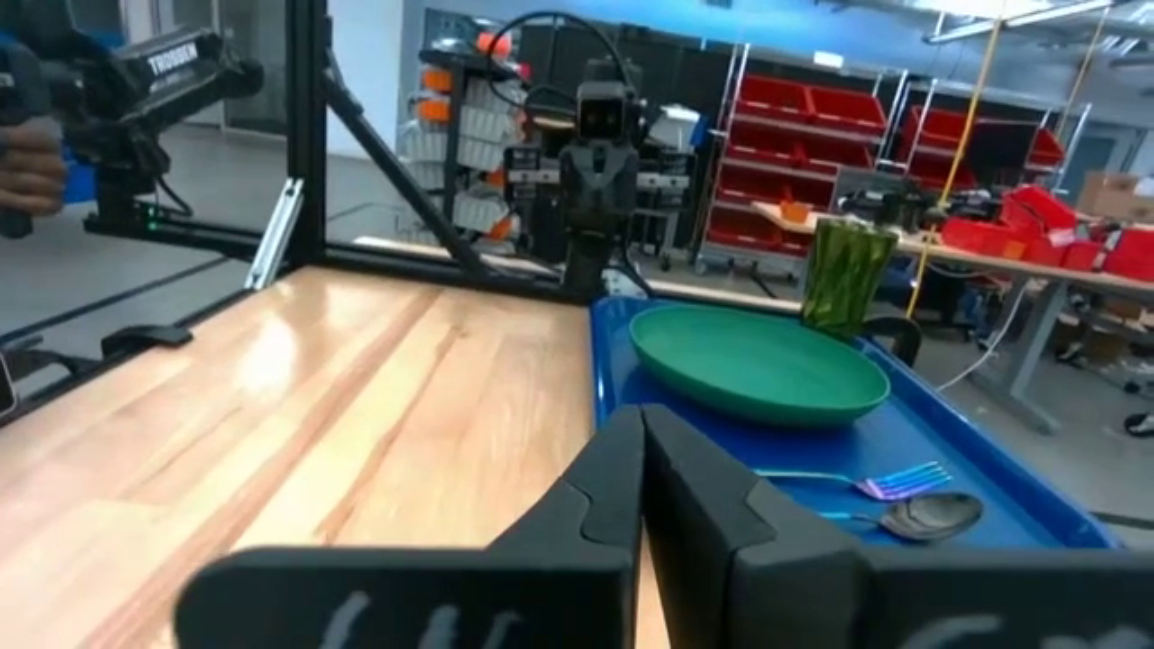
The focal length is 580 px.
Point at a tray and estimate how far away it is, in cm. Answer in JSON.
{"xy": [1010, 473], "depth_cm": 45.6}
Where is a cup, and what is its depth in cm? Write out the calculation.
Pixel: (844, 271)
Endpoints: (807, 261), (876, 289)
Size in pixels = √((876 − 807)² + (289 − 261)²) = 74 px
True size ≈ 8.0 cm
Distance = focal length × true size / size in pixels = 580 × 8.0 / 74 = 62.7 cm
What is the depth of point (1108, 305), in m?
3.36
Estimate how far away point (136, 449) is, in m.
0.35
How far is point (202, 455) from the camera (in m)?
0.36
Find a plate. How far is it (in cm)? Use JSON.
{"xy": [758, 361], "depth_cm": 62.1}
